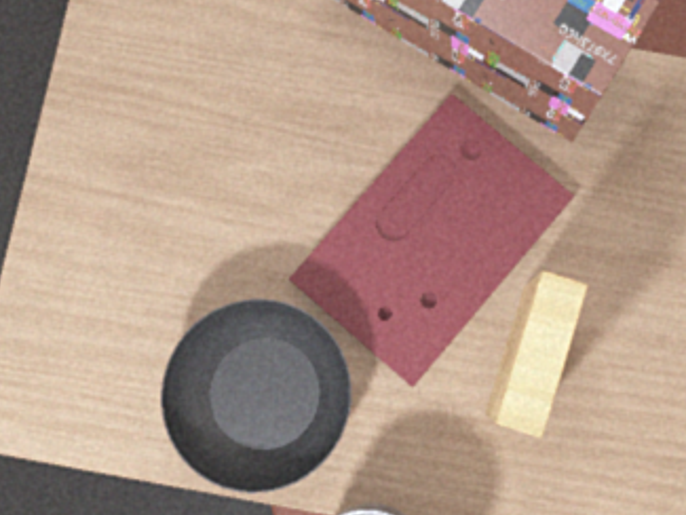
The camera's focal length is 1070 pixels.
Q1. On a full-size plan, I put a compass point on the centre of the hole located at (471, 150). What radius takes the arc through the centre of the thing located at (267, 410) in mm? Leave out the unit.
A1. 224

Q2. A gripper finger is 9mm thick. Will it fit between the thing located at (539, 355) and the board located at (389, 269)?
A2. Yes

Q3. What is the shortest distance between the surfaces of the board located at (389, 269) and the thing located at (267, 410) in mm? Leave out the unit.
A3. 20

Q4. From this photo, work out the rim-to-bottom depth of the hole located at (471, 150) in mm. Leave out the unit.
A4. 4

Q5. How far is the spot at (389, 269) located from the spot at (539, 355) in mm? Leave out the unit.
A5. 165

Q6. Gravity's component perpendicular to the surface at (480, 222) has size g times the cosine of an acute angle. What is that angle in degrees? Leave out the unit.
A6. 0

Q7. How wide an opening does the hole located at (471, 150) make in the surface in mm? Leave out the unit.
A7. 15

